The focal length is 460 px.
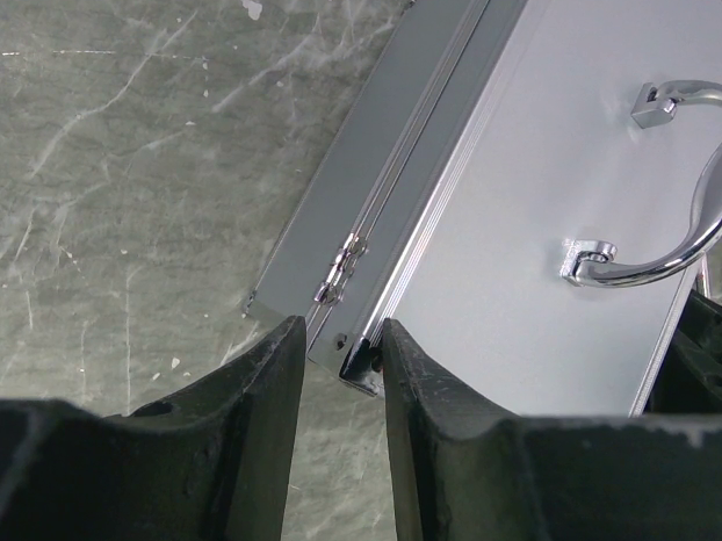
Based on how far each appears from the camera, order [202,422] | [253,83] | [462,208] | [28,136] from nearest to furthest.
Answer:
[202,422]
[462,208]
[28,136]
[253,83]

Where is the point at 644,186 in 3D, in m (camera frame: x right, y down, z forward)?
(0.129, -0.038, 0.206)

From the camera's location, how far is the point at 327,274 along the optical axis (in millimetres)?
176

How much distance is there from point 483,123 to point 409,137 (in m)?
0.030

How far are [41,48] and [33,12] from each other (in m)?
0.018

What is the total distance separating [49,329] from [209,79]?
16.9 centimetres

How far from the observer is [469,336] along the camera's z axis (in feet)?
0.548

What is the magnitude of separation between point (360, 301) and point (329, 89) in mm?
201

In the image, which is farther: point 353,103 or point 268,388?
point 353,103

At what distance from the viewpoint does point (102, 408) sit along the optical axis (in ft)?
0.851

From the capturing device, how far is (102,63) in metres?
0.247

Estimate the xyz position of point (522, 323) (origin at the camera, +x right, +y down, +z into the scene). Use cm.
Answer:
(6.4, 2.1, 17.9)

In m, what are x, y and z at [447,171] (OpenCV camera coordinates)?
(0.030, -0.034, 0.157)

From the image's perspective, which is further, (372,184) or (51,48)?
(51,48)

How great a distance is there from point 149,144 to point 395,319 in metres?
0.197

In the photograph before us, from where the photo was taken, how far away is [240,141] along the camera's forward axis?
0.282 m

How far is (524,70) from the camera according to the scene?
171 mm

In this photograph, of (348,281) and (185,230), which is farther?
(185,230)

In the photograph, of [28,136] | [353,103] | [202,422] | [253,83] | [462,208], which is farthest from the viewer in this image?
[353,103]

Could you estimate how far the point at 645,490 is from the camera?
0.101 ft

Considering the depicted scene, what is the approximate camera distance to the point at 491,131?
16.5cm

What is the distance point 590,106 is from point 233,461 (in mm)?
191

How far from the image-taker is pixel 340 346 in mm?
150
